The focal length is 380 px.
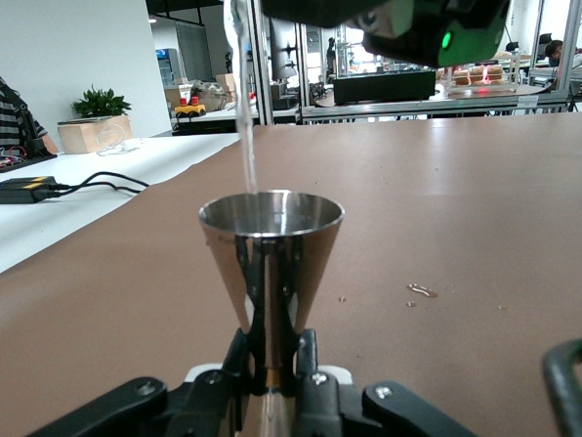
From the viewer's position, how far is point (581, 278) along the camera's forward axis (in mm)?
328

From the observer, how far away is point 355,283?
35.6 cm

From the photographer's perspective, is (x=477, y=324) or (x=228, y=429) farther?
(x=477, y=324)

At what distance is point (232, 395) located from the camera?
0.117 meters

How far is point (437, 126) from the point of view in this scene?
1.088 metres

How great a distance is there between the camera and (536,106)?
1671 millimetres

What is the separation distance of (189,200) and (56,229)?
0.672 feet

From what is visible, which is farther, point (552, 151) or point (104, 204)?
point (552, 151)

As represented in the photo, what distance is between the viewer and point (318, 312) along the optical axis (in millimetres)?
319

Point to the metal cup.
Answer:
(271, 256)

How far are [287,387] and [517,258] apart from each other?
329 millimetres

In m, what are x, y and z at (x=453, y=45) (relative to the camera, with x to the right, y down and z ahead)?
(0.103, -0.110, 0.237)

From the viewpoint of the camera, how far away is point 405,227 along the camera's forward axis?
462mm

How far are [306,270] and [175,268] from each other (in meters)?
0.340

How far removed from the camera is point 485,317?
0.960 feet

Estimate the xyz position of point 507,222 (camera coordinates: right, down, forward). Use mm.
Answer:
(262, 5, 450)

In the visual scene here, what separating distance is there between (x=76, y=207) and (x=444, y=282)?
63.9 cm

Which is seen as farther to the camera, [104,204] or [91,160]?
[91,160]

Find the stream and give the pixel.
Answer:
(244, 128)
